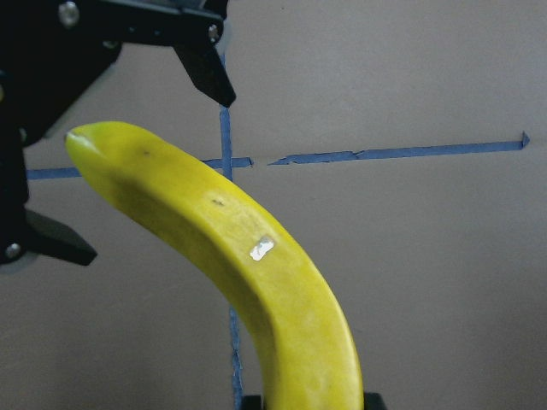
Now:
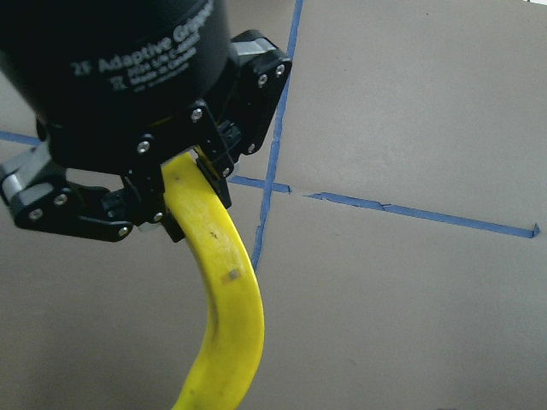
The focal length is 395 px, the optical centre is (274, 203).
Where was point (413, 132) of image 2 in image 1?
[372, 63]
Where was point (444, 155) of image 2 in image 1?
[411, 80]
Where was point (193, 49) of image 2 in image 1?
moved
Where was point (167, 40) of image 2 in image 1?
moved
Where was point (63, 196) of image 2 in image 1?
moved
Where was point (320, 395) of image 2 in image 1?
hidden
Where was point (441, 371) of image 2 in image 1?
[451, 316]
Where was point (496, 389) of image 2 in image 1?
[511, 319]
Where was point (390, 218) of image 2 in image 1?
[366, 166]
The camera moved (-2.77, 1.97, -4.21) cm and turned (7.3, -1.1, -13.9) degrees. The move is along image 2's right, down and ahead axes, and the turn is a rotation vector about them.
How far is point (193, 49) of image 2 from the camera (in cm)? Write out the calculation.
Match in image 1: it moved, so can't triangulate
Depth by eye ~ 11.3 cm
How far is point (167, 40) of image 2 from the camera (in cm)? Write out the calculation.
Match in image 1: it moved, so can't triangulate
Depth by eye ~ 10.5 cm
